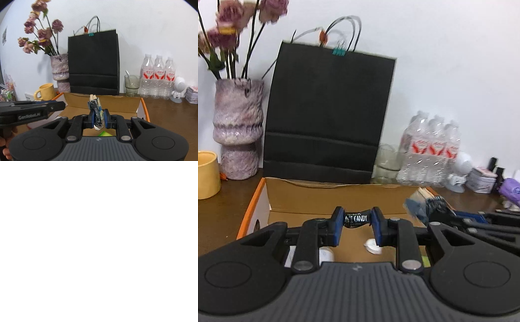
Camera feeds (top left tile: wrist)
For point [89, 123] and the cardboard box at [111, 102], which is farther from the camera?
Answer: cardboard box at [111, 102]
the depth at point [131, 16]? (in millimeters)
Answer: 345
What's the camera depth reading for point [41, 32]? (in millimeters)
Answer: 304
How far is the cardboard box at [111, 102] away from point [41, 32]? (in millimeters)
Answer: 446
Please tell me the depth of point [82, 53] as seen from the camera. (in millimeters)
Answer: 404
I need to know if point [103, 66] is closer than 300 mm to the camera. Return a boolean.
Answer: false
